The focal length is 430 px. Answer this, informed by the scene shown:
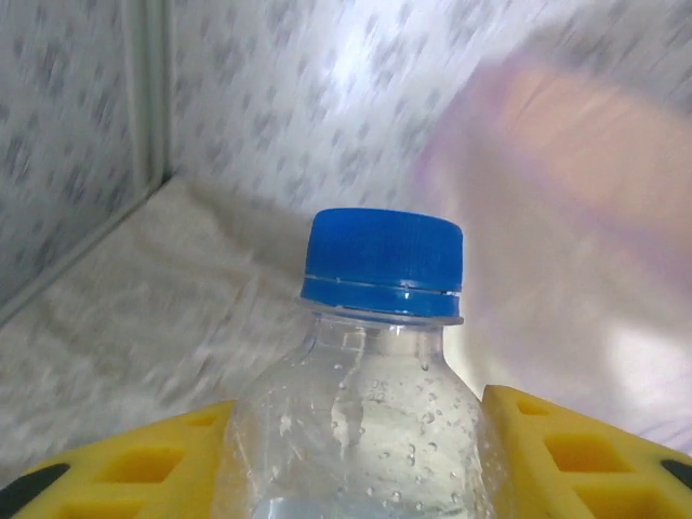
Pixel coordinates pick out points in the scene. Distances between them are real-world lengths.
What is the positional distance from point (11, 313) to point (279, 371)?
0.42 m

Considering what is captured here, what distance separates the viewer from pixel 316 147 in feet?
1.70

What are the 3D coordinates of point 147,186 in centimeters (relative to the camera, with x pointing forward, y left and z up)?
(57.8, 27.9, 10.1)

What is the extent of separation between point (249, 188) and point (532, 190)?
14.45 inches

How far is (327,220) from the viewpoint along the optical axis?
0.270 feet

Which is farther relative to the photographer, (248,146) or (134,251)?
(248,146)

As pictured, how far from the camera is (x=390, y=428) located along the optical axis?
6.8 cm

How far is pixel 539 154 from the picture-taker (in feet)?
1.16

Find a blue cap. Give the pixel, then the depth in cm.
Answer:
[381, 260], 7.5 cm

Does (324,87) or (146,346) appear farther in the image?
(324,87)

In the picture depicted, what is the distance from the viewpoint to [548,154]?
0.35 m

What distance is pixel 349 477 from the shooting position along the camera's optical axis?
6.4 cm

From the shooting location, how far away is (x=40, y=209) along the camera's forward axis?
1.397ft

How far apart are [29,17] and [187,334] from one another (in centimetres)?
29.4

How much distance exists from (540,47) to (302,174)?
299 mm

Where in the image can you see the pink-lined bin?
(573, 185)

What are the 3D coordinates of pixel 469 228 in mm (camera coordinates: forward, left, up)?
(403, -113, 30)

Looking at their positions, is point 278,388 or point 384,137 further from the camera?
point 384,137

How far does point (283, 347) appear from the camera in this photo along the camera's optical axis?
433mm
